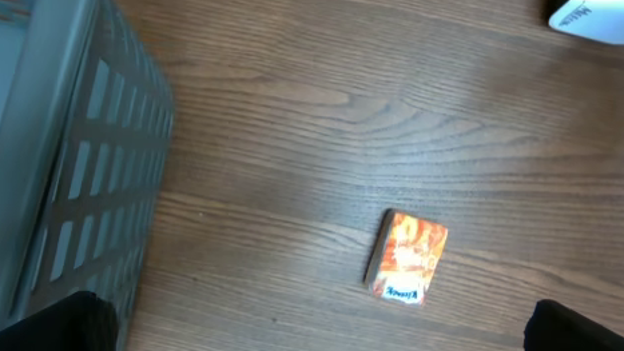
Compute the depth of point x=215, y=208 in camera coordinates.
40.2 cm
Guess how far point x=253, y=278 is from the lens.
40.4 cm
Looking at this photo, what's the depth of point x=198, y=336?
40.3 cm
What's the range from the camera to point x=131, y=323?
40.0 cm
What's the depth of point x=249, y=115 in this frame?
40.3 cm
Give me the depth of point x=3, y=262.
11.7 cm
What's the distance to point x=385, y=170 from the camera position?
40.7 cm
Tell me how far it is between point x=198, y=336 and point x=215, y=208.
11.9 cm
